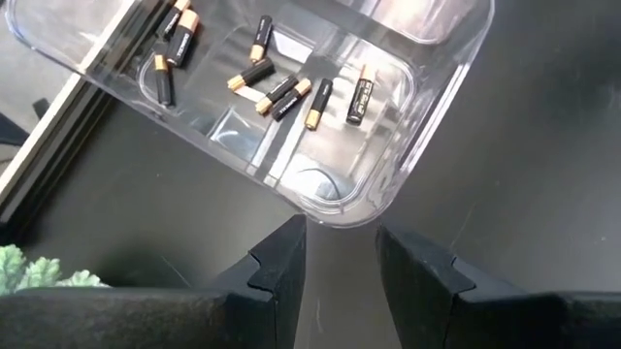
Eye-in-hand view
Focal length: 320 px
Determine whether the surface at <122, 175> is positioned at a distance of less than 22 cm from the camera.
no

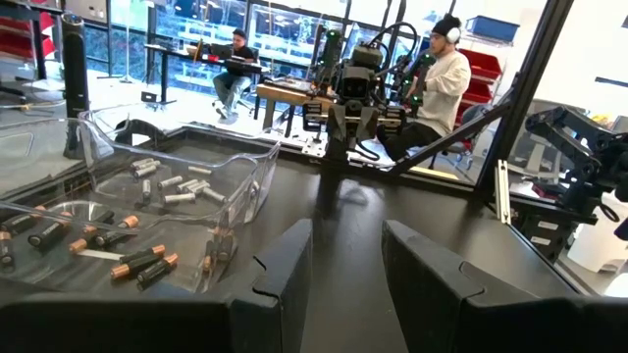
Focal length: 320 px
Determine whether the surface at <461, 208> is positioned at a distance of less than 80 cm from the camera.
yes

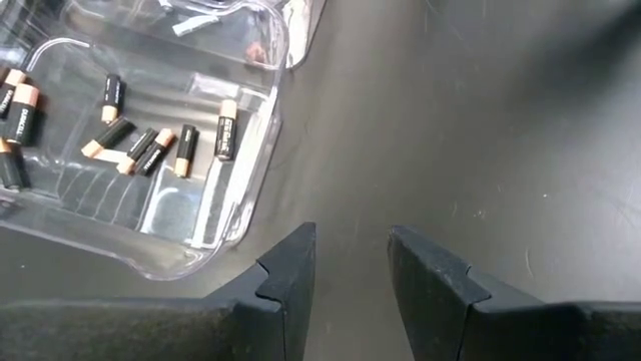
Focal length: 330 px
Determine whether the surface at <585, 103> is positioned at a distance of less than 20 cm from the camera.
no

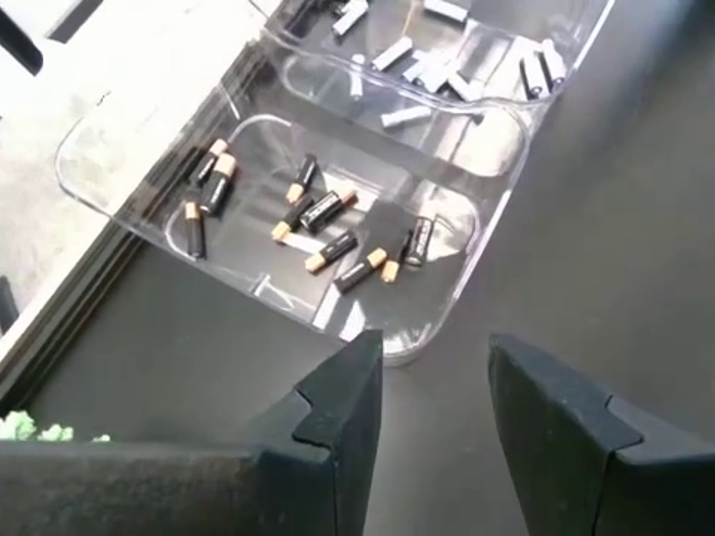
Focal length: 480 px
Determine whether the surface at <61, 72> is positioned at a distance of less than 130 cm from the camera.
no

